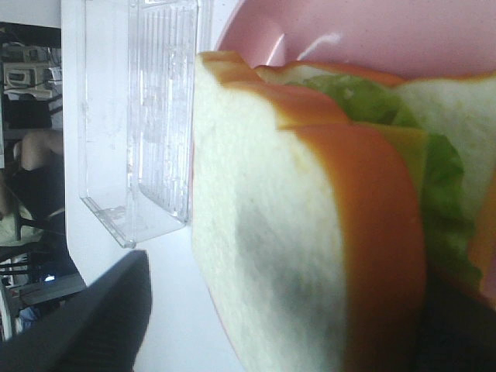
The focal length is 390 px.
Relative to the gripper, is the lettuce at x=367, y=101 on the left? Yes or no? no
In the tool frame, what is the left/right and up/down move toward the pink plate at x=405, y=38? right 6.0 centimeters, then up 6.7 centimeters
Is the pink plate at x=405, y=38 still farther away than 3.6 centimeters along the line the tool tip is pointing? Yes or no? yes
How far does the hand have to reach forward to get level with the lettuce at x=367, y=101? 2.9 centimeters
